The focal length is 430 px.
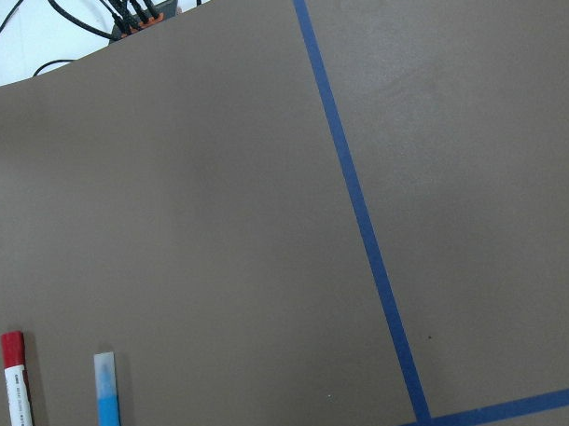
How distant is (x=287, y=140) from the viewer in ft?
1.203

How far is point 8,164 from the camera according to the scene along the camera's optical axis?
442 mm

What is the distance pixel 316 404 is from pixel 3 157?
15.47 inches

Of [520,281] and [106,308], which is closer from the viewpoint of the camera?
[520,281]

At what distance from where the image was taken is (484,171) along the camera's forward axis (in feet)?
1.050

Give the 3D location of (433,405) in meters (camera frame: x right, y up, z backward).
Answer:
(0.104, -0.135, -0.299)

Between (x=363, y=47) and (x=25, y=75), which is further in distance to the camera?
(x=25, y=75)

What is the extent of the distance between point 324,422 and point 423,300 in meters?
0.116

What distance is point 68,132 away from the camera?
43.0 centimetres

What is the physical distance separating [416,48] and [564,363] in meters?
0.258

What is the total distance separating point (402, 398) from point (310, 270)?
0.113m

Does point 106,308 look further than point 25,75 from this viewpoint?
No

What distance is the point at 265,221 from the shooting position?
35.8 cm

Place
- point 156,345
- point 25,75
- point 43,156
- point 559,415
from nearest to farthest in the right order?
point 559,415
point 156,345
point 43,156
point 25,75

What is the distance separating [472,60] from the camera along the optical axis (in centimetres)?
33.8

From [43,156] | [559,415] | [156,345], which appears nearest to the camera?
[559,415]

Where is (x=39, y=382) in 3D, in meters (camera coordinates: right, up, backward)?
(-0.219, -0.152, -0.386)

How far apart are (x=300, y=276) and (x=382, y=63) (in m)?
0.188

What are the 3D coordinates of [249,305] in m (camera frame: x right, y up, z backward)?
(-0.028, -0.075, -0.348)

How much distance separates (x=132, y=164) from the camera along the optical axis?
40.3 centimetres

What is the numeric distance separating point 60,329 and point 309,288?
0.765 feet

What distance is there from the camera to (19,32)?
0.625m

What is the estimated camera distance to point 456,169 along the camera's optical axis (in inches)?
12.82
